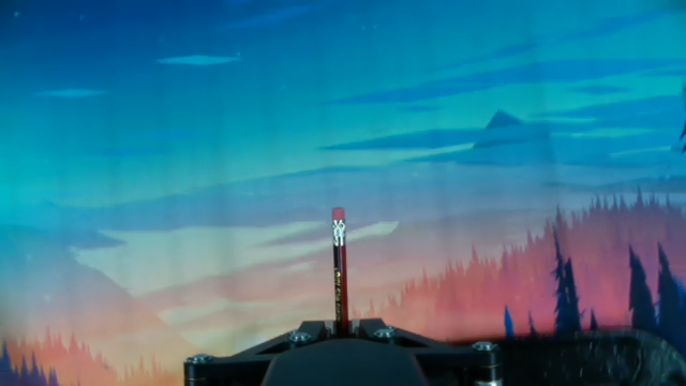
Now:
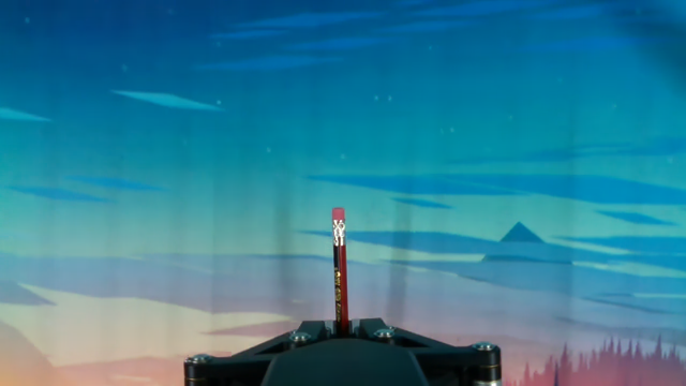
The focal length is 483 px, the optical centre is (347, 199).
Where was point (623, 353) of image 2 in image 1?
[609, 207]
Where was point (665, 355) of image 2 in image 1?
[646, 203]
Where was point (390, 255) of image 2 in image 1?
[396, 156]
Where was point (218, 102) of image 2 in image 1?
[236, 55]
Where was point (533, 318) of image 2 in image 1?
[526, 189]
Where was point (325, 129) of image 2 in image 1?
[326, 61]
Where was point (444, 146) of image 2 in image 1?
[426, 58]
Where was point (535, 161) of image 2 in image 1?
[504, 57]
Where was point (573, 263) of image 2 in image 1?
[551, 136]
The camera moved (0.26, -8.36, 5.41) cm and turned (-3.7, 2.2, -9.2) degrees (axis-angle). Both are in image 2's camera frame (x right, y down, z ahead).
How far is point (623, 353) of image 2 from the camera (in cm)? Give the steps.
In image 1: (609, 207)
Lens distortion: small
Without the rotation = (609, 207) rotated by (3.7, -2.2, 9.2) degrees = (583, 216)
Disparity in y = 216 − 353 = -137 px
Pixels from centre = 216 − 199 = 17 px
Depth = (focal length × move down − pixels from centre × move ahead) ÷ disparity = (483 × (-8.36) − 17 × 5.41) ÷ (-137) = (-4037.88 − 91.97) ÷ (-137) = -4129.85 ÷ (-137) = 30.1 cm
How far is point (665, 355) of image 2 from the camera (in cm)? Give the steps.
In image 1: (646, 203)
Lens distortion: small
Without the rotation = (646, 203) rotated by (3.7, -2.2, 9.2) degrees = (619, 217)
Disparity in y = 217 − 355 = -138 px
Pixels from centre = 217 − 199 = 18 px
Depth = (focal length × move down − pixels from centre × move ahead) ÷ disparity = (483 × (-8.36) − 18 × 5.41) ÷ (-138) = (-4037.88 − 97.38) ÷ (-138) = -4135.26 ÷ (-138) = 30.0 cm
